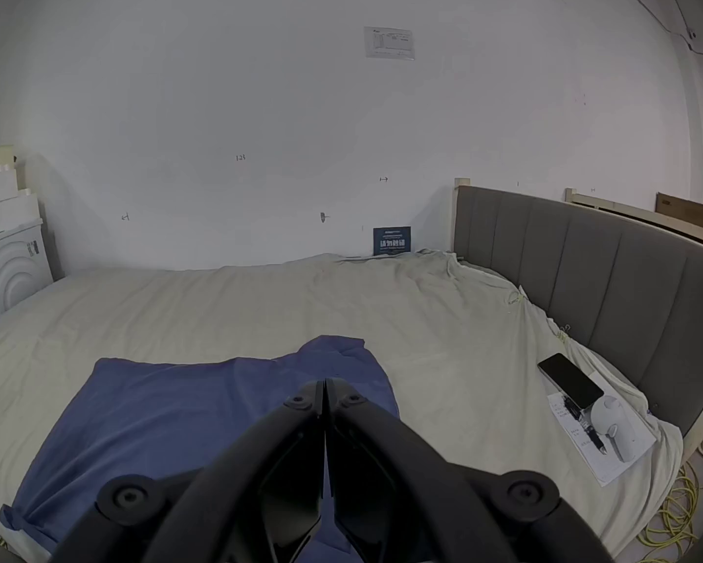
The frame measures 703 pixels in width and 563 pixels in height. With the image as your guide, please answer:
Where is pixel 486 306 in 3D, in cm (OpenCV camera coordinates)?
(36.7, 7.3, 70.2)

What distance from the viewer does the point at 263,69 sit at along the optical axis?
89.4 centimetres

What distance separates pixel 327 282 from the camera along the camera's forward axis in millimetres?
929

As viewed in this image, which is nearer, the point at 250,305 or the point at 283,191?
the point at 250,305

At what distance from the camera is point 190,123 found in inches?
36.65

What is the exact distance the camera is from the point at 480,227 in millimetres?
948

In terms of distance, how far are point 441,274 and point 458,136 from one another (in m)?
0.690

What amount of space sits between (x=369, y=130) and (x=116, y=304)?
3.933 feet

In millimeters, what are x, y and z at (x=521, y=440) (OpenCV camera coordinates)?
(265, 248, 337)

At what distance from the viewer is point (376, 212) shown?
119.9 centimetres

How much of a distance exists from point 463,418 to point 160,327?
73.3 cm

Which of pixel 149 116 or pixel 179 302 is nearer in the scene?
pixel 179 302

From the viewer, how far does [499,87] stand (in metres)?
1.032

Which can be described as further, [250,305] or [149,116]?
[149,116]

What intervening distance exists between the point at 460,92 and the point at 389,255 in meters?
0.855

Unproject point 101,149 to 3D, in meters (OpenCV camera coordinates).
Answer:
(-1.218, -0.627, 0.875)

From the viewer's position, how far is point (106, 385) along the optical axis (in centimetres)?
39.7

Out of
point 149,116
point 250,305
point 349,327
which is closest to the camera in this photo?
point 349,327

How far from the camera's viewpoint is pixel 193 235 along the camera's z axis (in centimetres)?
111.5

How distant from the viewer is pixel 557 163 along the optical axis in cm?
121.6

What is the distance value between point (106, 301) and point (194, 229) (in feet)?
1.684

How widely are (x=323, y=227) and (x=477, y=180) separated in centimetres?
77.9

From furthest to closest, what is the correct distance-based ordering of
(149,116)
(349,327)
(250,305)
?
(149,116) > (250,305) > (349,327)
